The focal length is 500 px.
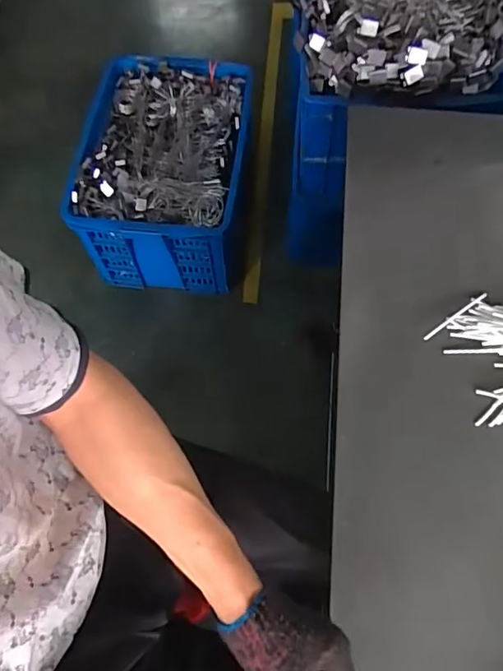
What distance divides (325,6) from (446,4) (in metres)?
0.251

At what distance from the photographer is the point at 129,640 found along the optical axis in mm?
495

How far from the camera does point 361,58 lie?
978mm

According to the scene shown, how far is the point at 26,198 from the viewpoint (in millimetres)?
1661

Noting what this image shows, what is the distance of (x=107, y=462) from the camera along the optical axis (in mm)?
439

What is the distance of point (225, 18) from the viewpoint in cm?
229.7

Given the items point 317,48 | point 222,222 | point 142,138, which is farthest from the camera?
point 142,138

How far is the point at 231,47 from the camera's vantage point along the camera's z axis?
228.0 centimetres

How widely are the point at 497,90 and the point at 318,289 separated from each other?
0.614 meters

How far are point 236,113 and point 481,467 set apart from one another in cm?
127.6

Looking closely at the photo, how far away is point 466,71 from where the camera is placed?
0.961 m

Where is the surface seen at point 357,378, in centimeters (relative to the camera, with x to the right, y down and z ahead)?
(13.9, 5.6, 64.8)

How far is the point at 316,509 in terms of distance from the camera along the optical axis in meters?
0.616

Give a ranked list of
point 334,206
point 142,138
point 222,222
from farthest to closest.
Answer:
point 142,138
point 222,222
point 334,206

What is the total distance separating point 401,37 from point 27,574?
3.667 feet

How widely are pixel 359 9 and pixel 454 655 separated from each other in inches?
42.82

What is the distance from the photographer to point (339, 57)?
98.4cm

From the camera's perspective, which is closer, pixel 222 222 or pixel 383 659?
pixel 383 659

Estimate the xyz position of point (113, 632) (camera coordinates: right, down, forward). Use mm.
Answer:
(-136, 291, 487)

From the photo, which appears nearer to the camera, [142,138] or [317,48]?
[317,48]

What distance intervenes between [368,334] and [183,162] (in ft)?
3.471

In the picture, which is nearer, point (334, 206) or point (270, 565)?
point (270, 565)

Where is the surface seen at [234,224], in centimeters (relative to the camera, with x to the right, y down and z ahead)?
(-5.6, -37.2, 166.0)
